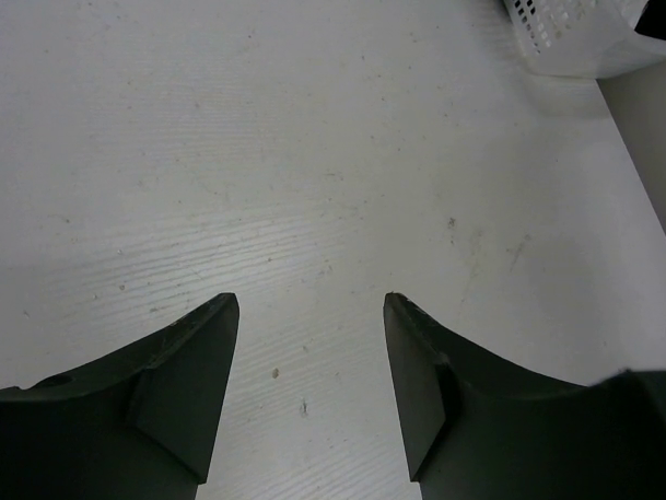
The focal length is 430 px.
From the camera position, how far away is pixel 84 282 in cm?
21.5

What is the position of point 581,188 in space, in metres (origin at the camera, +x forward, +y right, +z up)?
(0.488, 0.282, 0.069)

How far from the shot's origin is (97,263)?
22.1 centimetres

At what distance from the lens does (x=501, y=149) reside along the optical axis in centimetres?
43.1

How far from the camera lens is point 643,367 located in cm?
45.0

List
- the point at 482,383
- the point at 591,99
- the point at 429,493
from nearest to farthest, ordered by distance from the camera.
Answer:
1. the point at 482,383
2. the point at 429,493
3. the point at 591,99

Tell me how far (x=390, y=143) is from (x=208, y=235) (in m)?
0.177

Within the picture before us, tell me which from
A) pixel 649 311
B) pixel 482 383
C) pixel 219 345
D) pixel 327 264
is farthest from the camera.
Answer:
pixel 649 311

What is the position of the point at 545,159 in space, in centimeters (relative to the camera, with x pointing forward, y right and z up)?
(46.7, 23.0, 9.8)

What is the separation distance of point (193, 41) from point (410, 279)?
0.750 ft

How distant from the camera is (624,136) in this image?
1.959ft

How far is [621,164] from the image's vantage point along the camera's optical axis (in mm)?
556

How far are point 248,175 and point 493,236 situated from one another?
23.1cm

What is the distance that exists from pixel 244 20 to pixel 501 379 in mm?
323

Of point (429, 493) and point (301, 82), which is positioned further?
point (301, 82)

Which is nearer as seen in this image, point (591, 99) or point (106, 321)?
point (106, 321)

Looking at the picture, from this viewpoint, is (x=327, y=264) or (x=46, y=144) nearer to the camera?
(x=46, y=144)

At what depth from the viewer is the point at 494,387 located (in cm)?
6.6

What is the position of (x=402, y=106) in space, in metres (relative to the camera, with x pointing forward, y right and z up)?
(0.375, 0.061, 0.125)

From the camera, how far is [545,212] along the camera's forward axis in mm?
439

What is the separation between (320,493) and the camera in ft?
0.807

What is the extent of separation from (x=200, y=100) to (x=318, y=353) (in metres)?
0.182

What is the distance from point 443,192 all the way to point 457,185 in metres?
0.022
